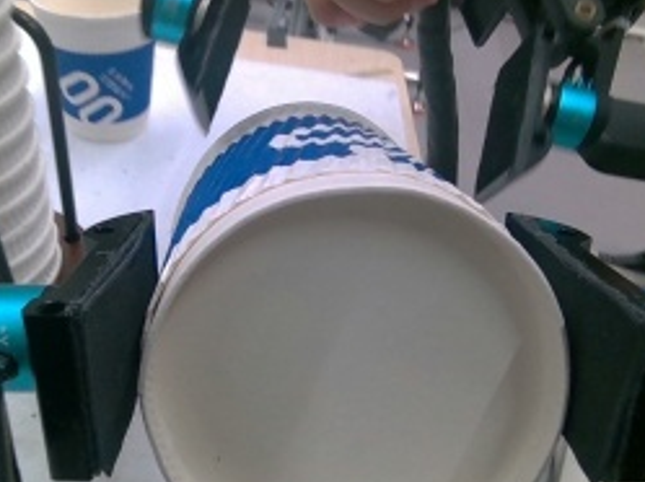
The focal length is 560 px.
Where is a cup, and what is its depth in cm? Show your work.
Position in the image: (350, 364)
Opposite edges: (146, 329), (563, 329)
Span in the image = 563 - 146 = 417 px
Actual span ~ 5.7 cm
Distance = focal length * actual span / span in the image = 560 * 5.7 / 417 = 7.7 cm
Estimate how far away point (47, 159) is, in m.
0.371
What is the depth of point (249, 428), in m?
0.080
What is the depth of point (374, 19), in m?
0.205
